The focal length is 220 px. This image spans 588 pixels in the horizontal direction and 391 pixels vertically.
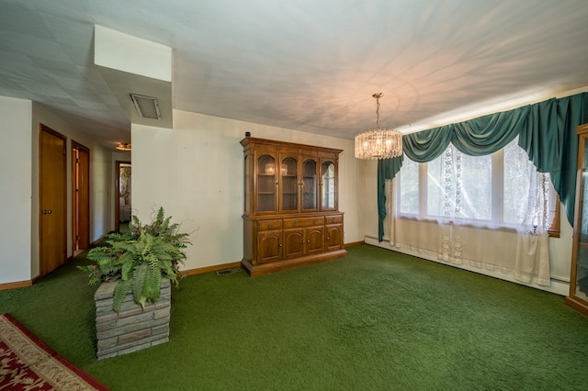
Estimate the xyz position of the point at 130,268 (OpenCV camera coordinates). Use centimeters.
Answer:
(-123, 55, 163)

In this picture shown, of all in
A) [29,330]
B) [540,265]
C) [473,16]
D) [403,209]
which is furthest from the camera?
[403,209]

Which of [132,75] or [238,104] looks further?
[238,104]

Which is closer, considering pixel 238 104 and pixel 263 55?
pixel 263 55

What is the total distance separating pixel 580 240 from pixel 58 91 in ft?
20.0

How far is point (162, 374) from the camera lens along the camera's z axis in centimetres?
148

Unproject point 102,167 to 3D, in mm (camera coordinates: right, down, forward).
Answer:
(-4765, -697, 5406)

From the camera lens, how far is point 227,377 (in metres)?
1.46

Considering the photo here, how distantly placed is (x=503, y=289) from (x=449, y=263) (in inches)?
34.2

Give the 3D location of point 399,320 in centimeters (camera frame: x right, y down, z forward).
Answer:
(102, 122, 212)

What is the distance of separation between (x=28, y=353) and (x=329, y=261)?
3467 millimetres

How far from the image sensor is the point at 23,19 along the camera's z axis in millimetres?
1477

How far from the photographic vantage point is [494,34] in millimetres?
1631

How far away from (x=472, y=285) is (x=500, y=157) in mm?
1841

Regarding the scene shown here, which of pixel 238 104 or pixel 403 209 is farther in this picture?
pixel 403 209

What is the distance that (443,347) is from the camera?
1755 millimetres

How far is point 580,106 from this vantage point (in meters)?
2.43

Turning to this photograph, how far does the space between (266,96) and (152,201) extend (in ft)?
7.12

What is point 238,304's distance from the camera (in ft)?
7.86

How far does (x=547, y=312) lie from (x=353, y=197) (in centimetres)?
329

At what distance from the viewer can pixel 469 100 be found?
2838 mm

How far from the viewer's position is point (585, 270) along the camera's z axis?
2.29m

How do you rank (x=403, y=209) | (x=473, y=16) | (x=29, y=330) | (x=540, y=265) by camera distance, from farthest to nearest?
(x=403, y=209), (x=540, y=265), (x=29, y=330), (x=473, y=16)
